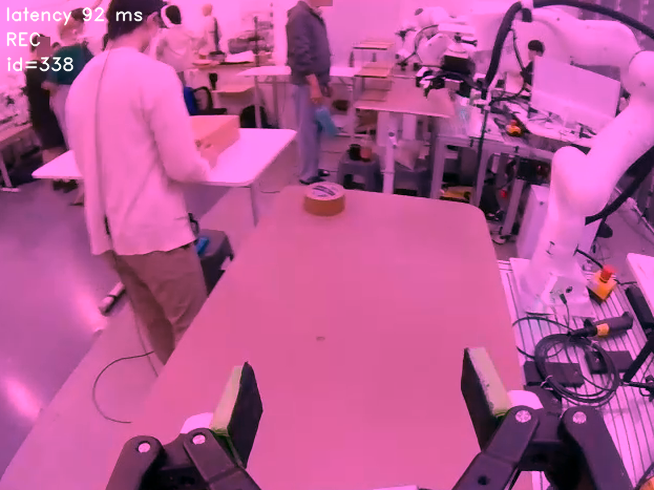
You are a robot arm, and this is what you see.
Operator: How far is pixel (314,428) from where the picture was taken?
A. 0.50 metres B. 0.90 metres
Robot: A. 0.50 metres
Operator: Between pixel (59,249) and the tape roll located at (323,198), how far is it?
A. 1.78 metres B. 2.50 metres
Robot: B. 2.50 metres
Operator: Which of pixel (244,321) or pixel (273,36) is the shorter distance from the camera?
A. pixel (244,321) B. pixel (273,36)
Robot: A. pixel (244,321)
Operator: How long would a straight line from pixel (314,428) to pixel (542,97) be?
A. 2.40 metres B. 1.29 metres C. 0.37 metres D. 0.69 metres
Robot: A. 2.40 metres
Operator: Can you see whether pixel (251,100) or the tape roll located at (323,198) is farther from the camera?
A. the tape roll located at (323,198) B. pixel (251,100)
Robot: B. pixel (251,100)
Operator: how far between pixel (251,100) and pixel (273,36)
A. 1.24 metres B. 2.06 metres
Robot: A. 1.24 metres
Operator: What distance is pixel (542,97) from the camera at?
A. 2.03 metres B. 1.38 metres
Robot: A. 2.03 metres
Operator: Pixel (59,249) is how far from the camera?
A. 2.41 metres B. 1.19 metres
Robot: A. 2.41 metres
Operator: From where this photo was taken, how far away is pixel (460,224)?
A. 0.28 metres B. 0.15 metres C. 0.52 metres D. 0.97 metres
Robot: D. 0.97 metres
